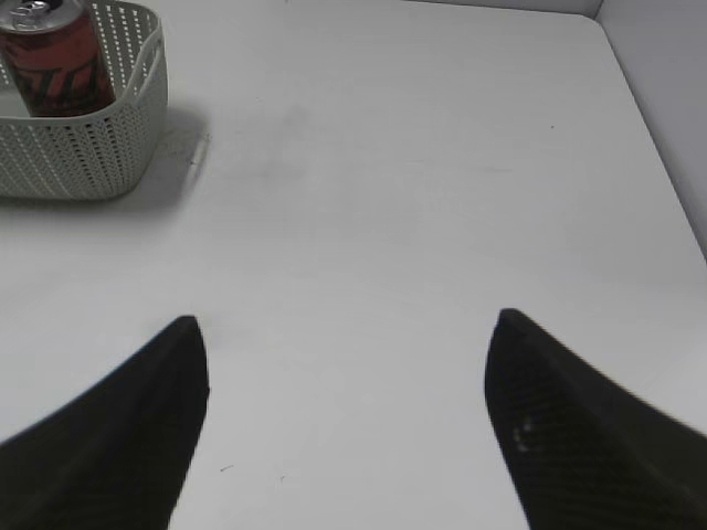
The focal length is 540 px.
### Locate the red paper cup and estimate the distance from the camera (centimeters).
Can't see any red paper cup

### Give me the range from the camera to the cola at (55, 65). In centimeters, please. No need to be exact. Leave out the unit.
33

